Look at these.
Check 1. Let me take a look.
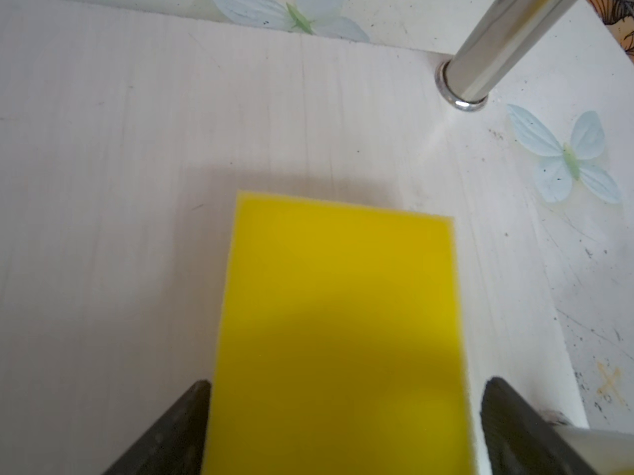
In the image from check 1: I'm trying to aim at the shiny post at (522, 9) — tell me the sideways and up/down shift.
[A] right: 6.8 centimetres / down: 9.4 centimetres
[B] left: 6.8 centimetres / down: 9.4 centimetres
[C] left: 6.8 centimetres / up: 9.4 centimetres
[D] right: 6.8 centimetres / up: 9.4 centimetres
D
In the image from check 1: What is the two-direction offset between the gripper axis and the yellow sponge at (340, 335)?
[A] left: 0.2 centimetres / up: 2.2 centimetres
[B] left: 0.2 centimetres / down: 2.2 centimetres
A
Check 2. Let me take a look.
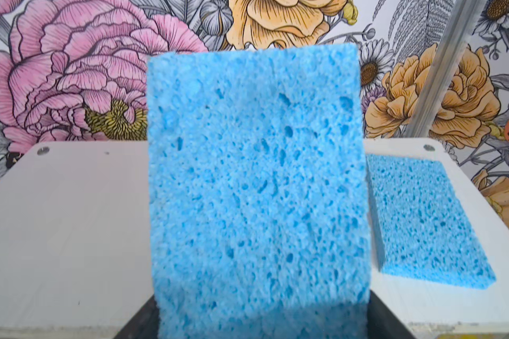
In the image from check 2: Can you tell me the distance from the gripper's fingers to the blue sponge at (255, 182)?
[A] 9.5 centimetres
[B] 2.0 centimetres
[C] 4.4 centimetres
C
